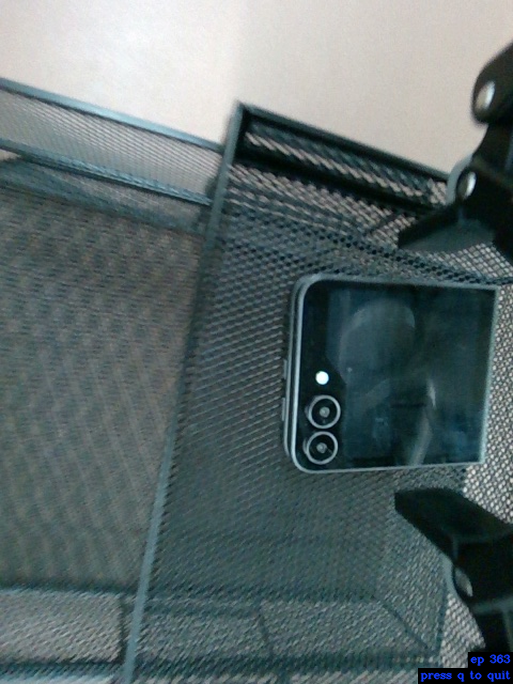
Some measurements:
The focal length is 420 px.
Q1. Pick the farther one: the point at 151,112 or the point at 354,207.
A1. The point at 151,112

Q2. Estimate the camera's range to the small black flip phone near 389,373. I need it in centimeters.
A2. 16 centimetres

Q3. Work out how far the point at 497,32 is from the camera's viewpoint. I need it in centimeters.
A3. 35 centimetres

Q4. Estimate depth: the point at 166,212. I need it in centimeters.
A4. 27 centimetres

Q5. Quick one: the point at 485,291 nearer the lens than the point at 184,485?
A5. Yes

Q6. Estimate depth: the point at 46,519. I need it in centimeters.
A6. 25 centimetres

